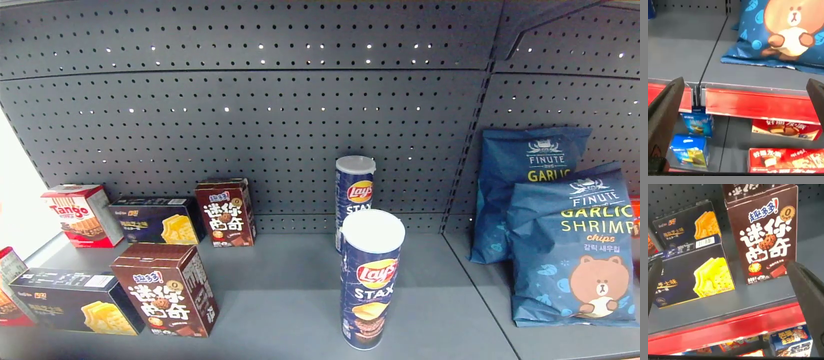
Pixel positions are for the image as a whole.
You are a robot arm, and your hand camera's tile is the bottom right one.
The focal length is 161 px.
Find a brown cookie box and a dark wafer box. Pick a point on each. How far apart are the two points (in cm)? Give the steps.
Brown cookie box: pixel (766, 237), depth ≈ 23.4 cm
Dark wafer box: pixel (695, 277), depth ≈ 27.1 cm
Difference across the image ≈ 12.2 cm
Depth difference = 27.1 − 23.4 = 3.7 cm
Total distance = √(difference across the image² + depth difference²) = √(12.2² + 3.7²) = 12.7 cm
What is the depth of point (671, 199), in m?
0.415
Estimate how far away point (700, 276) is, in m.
0.270
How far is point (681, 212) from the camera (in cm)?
40.1
